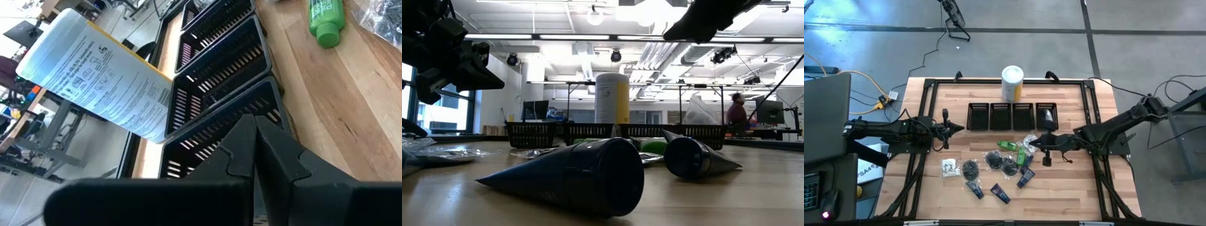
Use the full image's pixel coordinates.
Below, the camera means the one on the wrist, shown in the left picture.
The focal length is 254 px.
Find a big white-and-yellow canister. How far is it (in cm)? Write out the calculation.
Location: (98, 77)
Edge pixels: (87, 109), (121, 44)
Apparent size = sqrt((121 - 87)**2 + (109 - 44)**2) = 73 px
True size ~ 10.0 cm
Distance from the camera = focal length * true size / apparent size = 254 * 10.0 / 73 = 34.8 cm
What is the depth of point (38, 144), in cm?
265.8
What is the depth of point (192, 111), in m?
0.362
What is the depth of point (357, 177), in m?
0.185
